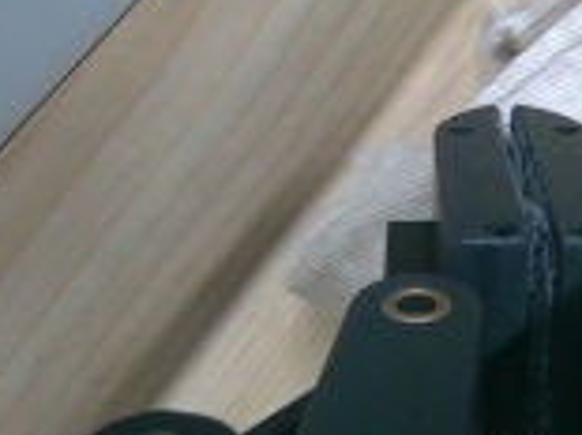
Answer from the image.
From where the picture was taken, the point at (x=125, y=369) is about 132 millimetres away.
The distance between the lens and the point at (x=69, y=365) is 132 millimetres.
Measured from the camera, the point at (x=39, y=316) is 134 millimetres away.
As the crow flies, the point at (x=69, y=365) to the point at (x=219, y=178) is 37 millimetres.
From where the picture was taken, the point at (x=219, y=178) is about 138 millimetres away.
The depth of the point at (x=242, y=148) minus the depth of the point at (x=557, y=170) comes out to 53 millimetres.
